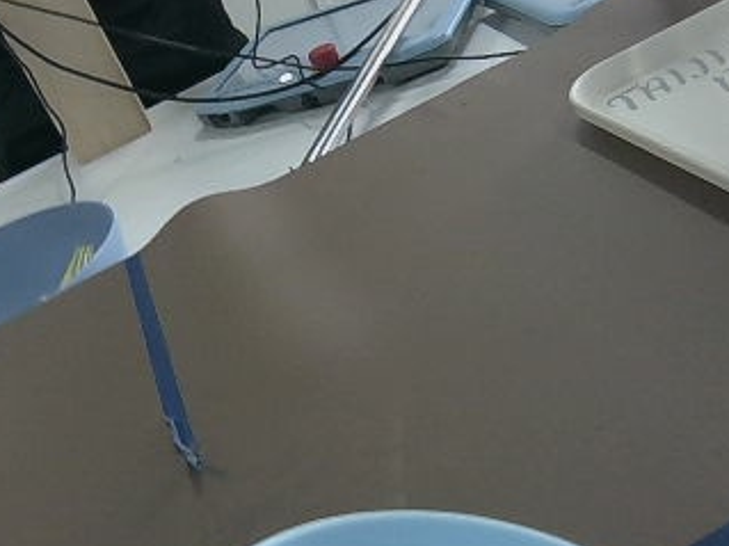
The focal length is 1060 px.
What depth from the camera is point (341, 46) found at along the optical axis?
113.4 cm

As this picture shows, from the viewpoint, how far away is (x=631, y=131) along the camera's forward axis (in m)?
0.495

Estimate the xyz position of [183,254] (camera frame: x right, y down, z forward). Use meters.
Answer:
(-0.112, -0.011, 0.657)

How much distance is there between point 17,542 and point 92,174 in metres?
0.778

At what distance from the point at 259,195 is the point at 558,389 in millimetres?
343

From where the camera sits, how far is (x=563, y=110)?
0.577m

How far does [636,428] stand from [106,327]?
0.366 metres

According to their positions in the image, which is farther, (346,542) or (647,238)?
(647,238)

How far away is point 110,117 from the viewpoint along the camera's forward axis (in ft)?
3.850

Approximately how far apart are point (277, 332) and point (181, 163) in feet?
1.916

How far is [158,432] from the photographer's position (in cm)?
49.0

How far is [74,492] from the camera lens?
48.3 cm

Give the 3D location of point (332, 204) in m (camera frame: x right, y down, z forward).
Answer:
(-0.019, -0.040, 0.620)

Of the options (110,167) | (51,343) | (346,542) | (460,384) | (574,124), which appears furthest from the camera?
(110,167)

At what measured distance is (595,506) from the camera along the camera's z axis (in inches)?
12.99

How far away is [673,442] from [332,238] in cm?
27.9

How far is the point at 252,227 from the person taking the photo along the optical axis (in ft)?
2.116

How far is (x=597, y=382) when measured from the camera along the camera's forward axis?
378 mm

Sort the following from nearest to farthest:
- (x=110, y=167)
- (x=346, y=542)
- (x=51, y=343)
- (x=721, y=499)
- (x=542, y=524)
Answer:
(x=346, y=542), (x=721, y=499), (x=542, y=524), (x=51, y=343), (x=110, y=167)

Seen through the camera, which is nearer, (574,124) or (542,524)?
(542,524)

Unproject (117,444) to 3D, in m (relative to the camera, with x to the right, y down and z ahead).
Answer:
(-0.117, 0.081, 0.500)

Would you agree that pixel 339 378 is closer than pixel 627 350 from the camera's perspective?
No

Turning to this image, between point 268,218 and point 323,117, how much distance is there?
0.377 m
